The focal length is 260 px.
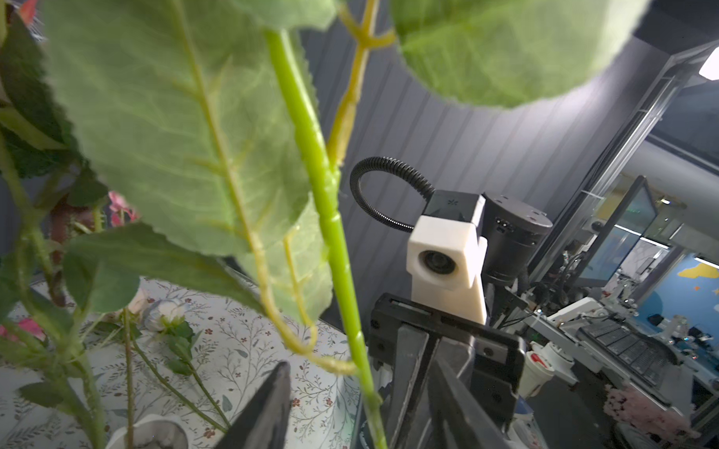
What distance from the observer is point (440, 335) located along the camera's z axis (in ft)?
0.55

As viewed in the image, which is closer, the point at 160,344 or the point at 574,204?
the point at 160,344

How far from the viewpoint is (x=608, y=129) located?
2.049 feet

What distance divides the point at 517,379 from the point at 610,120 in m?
0.74

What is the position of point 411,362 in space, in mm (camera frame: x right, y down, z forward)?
(30, 76, 156)

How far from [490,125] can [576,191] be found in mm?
273

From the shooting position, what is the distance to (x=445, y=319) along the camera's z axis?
181mm

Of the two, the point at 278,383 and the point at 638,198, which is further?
the point at 638,198

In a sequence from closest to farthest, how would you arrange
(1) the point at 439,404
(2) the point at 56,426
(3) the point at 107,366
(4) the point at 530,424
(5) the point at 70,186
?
(1) the point at 439,404 → (5) the point at 70,186 → (2) the point at 56,426 → (3) the point at 107,366 → (4) the point at 530,424

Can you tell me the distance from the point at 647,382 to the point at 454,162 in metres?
0.54

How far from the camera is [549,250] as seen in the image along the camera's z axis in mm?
699

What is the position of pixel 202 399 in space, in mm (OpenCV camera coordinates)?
(-291, 304, 487)

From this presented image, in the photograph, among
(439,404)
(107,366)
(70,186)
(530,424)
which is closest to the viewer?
(439,404)

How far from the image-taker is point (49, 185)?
4.68 inches

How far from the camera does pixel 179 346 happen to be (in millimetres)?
511

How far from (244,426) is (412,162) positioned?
691mm

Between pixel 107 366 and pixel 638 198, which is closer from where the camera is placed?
pixel 107 366

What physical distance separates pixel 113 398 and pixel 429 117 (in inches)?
32.20

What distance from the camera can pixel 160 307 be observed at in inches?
21.64

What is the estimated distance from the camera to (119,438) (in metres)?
0.22

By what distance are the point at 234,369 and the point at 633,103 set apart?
1047mm

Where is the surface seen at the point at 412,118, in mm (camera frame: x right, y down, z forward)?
(135, -252, 676)

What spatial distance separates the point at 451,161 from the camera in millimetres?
689
